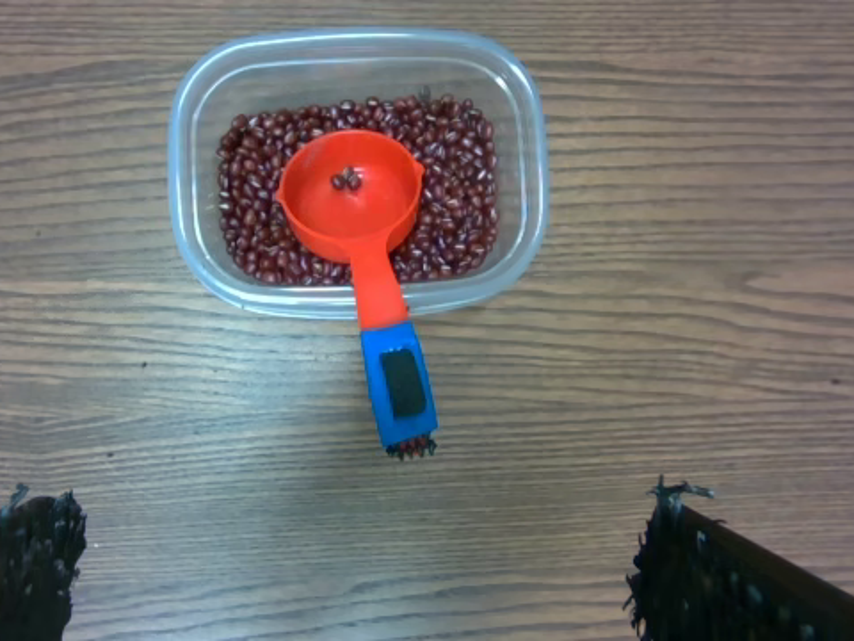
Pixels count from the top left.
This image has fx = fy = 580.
[INFO] range to the scoop seen at <349, 223> from gripper tips: 19 centimetres
[INFO] up/down move to align with the bowl seen at <290, 70> (tool frame): up 6 centimetres
[INFO] the bowl seen at <290, 70> lateral position vs fingertips: left 4 centimetres
